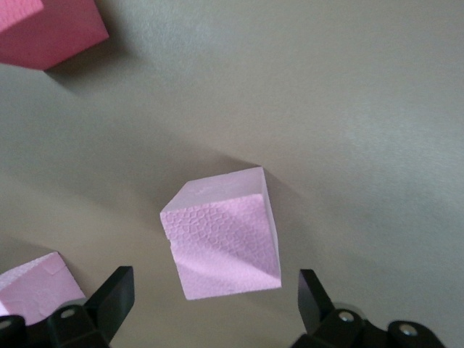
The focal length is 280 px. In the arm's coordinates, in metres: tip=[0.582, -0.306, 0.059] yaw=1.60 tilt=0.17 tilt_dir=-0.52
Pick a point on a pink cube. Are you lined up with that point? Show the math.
Pink cube: pixel (222, 243)
Where the gripper would land: (217, 280)
Offset right in the picture ~ 0.004 m
Offset up in the picture ~ 0.025 m
Picture right, in the arm's axes = (cos(yaw), sin(yaw)) = (cos(1.60), sin(1.60)) = (-0.029, 1.000)
Picture up, in the arm's axes = (-sin(yaw), cos(yaw)) = (-1.000, -0.029)
Move = offset right * picture right + offset up * picture up = 0.004 * (-0.029, 1.000) + 0.025 * (-1.000, -0.029) = (-0.025, 0.003) m
Goal = tip + move = (0.582, -0.306) + (-0.025, 0.003) = (0.557, -0.303) m
Distance to move = sqrt((-0.025)**2 + 0.003**2) = 0.025 m
Lined up (within 0.02 m)? 0.025 >= 0.02, so no
